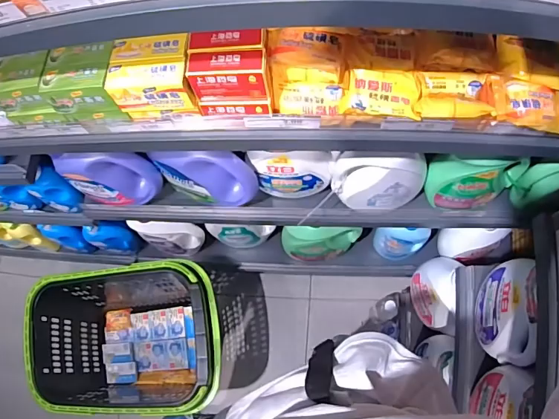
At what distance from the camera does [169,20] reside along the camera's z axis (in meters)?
0.484

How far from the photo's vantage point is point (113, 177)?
88.5cm

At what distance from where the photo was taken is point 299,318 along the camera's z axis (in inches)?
56.11

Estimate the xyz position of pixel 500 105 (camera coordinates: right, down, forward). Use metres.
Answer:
(0.292, -0.130, 0.537)

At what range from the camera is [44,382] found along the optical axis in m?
1.032

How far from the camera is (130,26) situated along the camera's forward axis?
507 mm

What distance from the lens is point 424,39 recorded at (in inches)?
21.59

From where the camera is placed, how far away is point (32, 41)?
0.531 meters

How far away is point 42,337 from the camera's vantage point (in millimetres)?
1084

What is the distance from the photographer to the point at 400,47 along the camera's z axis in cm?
56.0

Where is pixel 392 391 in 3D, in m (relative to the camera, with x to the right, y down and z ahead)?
(0.132, 0.202, 0.476)
